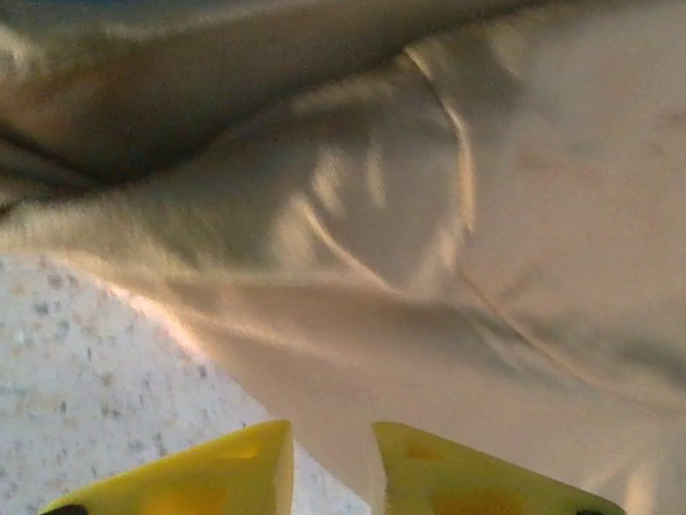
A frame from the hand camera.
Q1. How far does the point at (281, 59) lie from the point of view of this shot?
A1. 99 mm

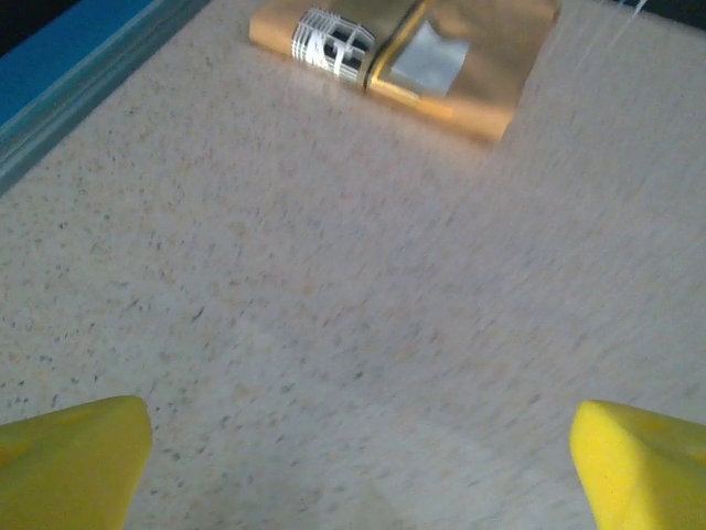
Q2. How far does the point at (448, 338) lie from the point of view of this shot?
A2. 228 mm

